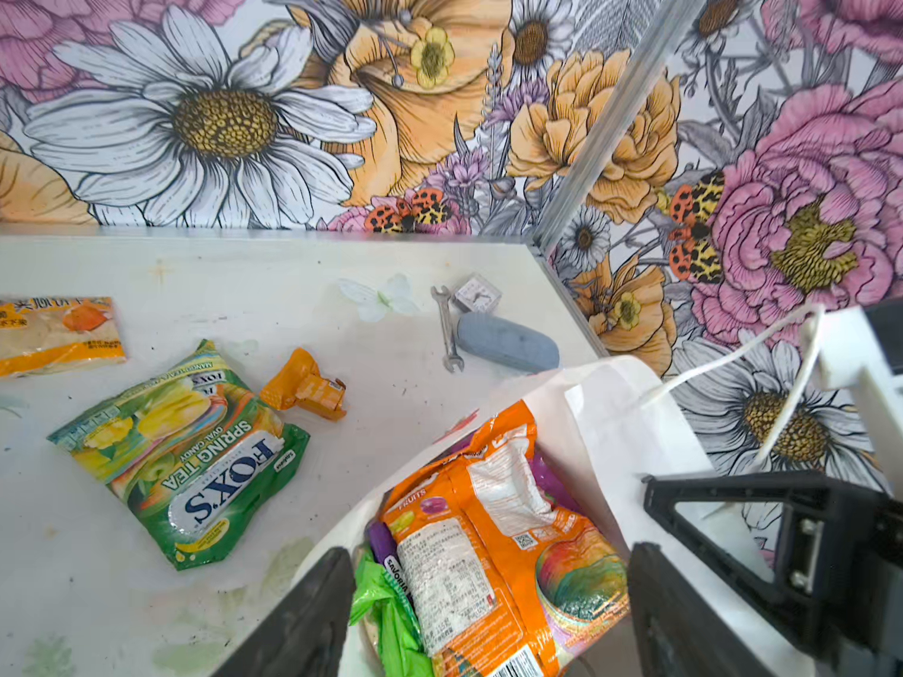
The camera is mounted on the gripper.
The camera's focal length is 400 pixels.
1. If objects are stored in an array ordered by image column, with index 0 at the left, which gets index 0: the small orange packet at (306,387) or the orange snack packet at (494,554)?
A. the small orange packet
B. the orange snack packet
A. the small orange packet
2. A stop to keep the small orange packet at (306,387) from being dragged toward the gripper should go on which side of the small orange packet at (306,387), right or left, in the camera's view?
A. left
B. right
B. right
